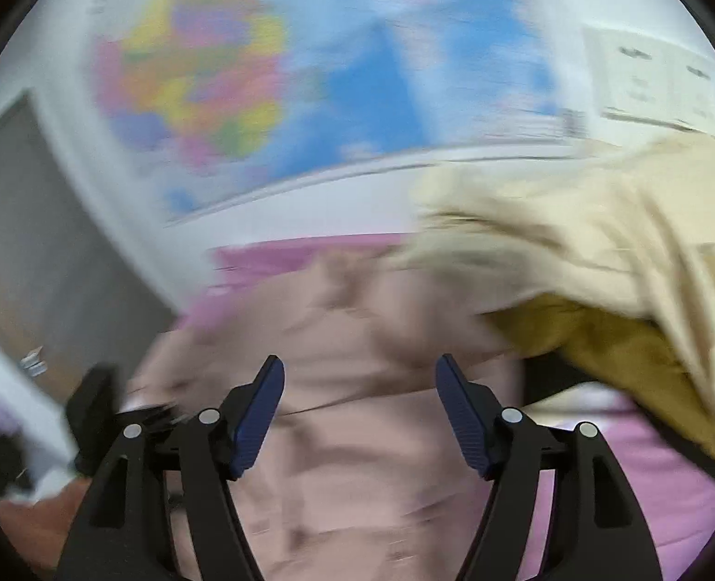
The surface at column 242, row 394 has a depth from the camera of 8.5 centimeters.
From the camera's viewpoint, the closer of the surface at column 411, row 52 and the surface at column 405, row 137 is the surface at column 411, row 52.
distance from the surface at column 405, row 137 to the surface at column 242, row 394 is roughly 27.2 centimeters
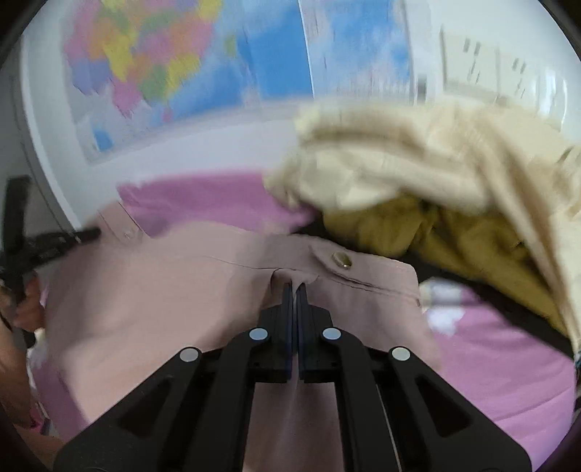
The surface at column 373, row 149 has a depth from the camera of 18.8 centimeters.
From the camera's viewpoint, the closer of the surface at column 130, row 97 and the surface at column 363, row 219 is the surface at column 363, row 219.
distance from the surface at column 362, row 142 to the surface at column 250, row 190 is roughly 23.5 centimeters
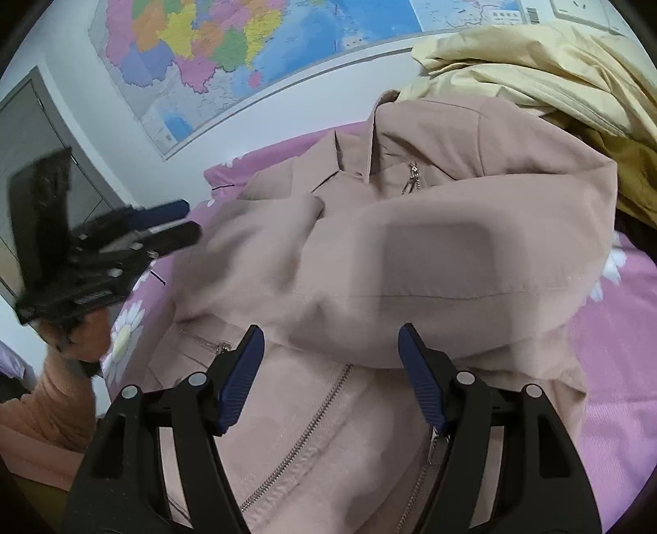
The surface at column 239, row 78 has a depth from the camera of 32.6 centimeters.
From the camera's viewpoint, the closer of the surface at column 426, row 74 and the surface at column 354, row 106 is the surface at column 426, row 74.
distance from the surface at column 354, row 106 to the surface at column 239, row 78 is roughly 21.2 centimeters
